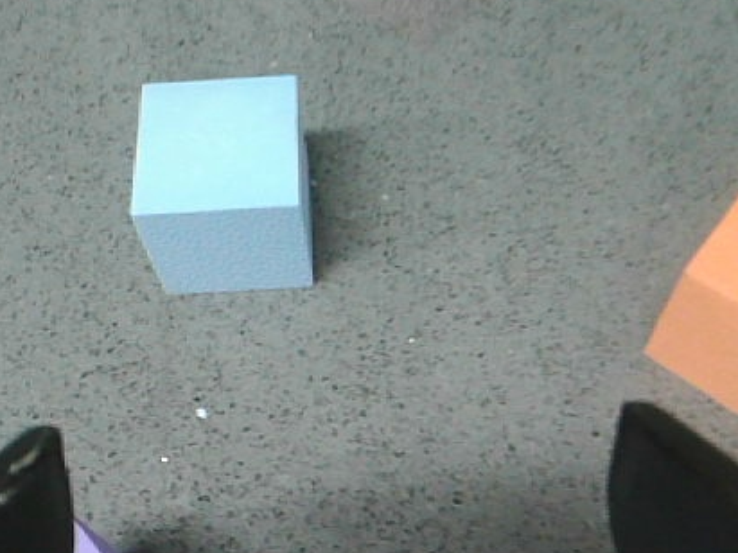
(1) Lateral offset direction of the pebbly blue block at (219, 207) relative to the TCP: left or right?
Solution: left
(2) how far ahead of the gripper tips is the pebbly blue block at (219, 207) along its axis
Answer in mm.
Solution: 194mm
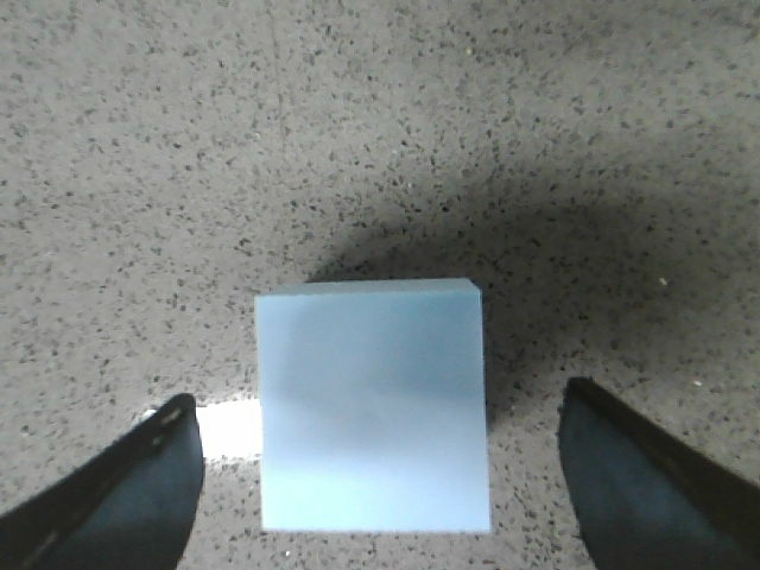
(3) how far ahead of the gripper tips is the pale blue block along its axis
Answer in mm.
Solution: 37mm
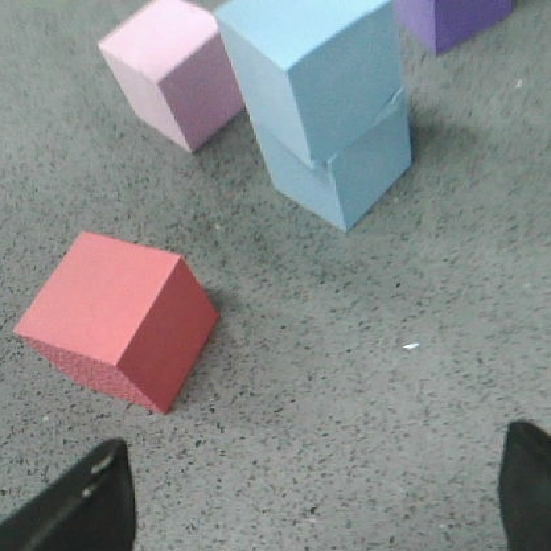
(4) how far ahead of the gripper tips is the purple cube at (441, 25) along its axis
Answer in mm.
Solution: 357mm
